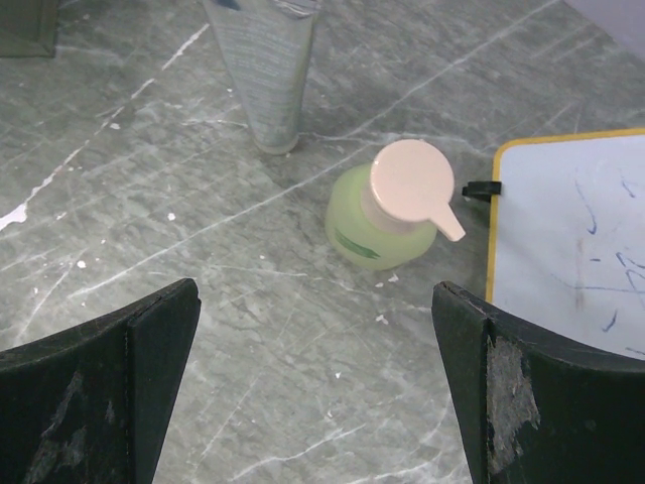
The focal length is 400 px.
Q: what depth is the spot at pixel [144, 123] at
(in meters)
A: ~0.403 meters.
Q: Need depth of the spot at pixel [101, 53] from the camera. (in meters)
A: ~0.412 meters.
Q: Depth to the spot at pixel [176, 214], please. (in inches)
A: ~15.4 inches.
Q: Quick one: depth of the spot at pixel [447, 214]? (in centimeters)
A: ~21.9 centimeters.
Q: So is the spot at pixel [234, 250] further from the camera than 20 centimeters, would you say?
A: Yes.
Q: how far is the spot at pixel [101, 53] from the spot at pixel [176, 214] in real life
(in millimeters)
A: ~193 millimeters.
